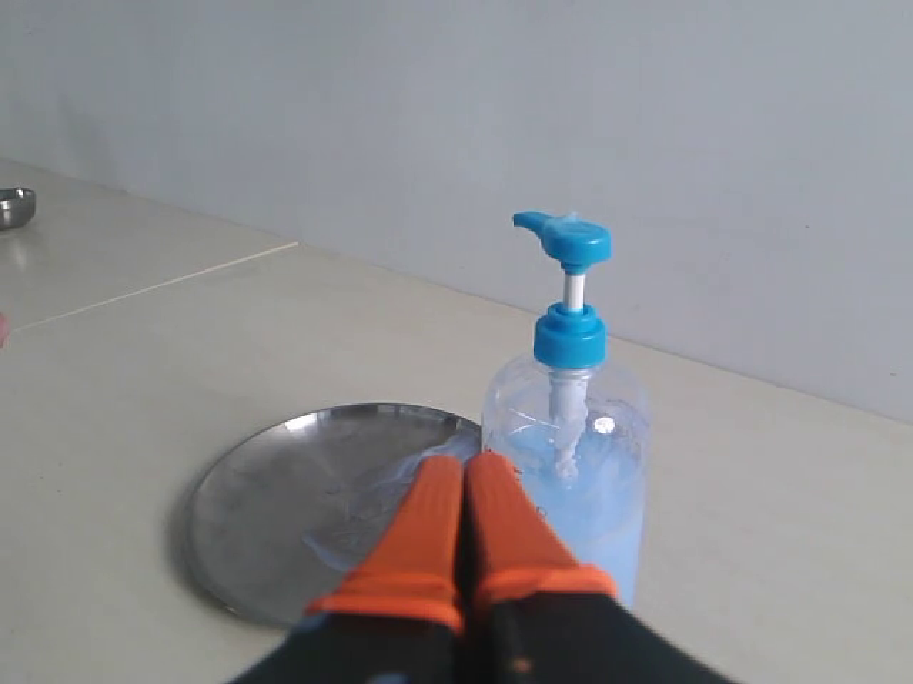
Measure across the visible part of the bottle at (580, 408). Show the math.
Real span ≈ 8.4 cm
Opposite edges: (486, 403), (645, 412)
Span in the image = √((645 − 486)² + (412 − 403)²) = 159 px
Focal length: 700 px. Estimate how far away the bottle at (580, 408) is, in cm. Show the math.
Depth = focal length × real span ÷ span in the image = 700 × 8.4 ÷ 159 = 37.0 cm
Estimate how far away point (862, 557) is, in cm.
49.5
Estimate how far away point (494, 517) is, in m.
0.094
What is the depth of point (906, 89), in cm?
55.7
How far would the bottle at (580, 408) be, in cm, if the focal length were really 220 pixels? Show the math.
Depth = focal length × real span ÷ span in the image = 220 × 8.4 ÷ 159 = 11.6 cm
